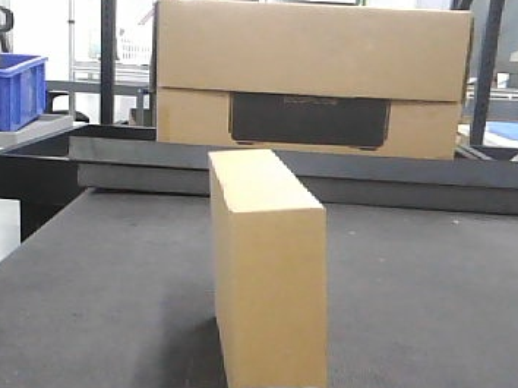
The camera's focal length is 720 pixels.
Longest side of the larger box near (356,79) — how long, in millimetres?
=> That's around 440 millimetres.
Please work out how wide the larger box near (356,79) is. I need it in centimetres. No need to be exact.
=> Around 20 centimetres, I'd say.
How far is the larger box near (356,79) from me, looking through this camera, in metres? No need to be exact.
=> It's roughly 1.04 metres from the lens.
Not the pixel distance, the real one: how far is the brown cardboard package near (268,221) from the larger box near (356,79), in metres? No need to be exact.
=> Close to 0.71 metres.
